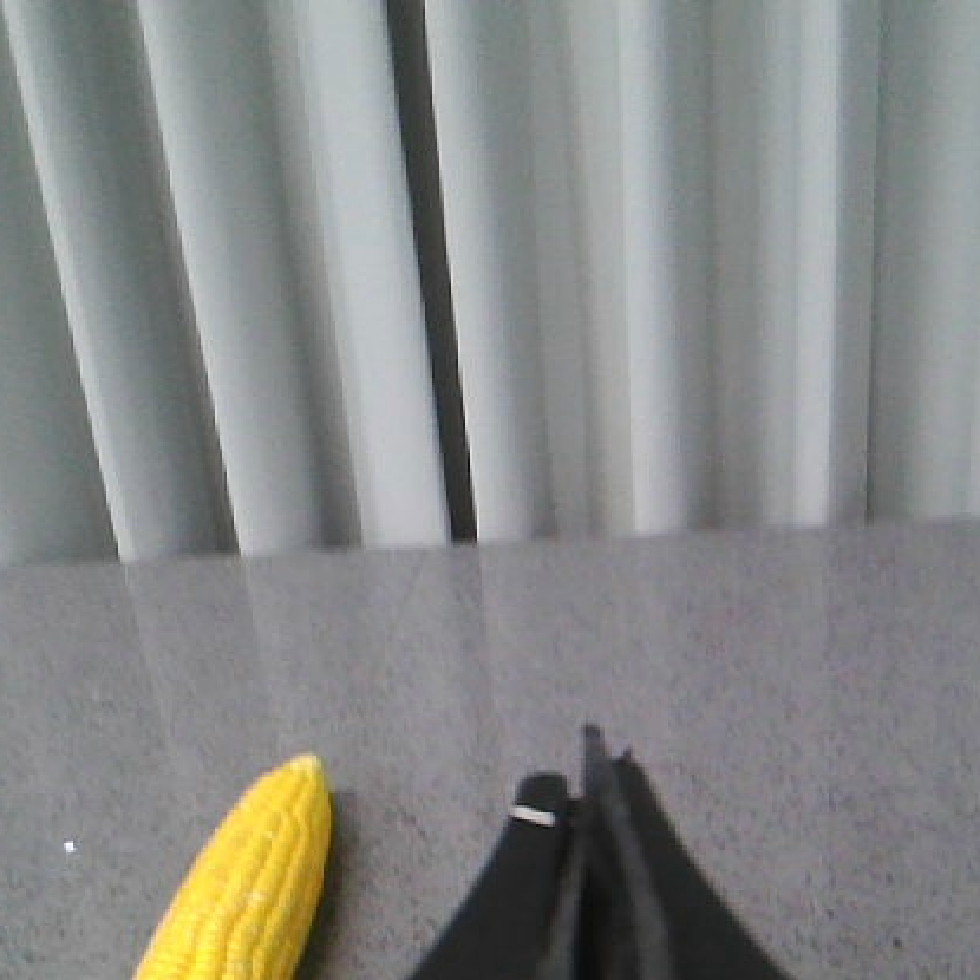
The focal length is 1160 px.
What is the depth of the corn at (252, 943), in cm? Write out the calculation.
True size ≈ 5.1 cm
Endpoints: (165, 912), (303, 962)
Size in the image = √((303 − 165)² + (962 − 912)²) = 147 px
Distance from the camera = focal length × true size / size in the image = 1160 × 5.1 / 147 = 40.2 cm
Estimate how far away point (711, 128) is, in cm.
73.5
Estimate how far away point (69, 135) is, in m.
0.73
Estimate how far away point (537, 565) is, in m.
0.78
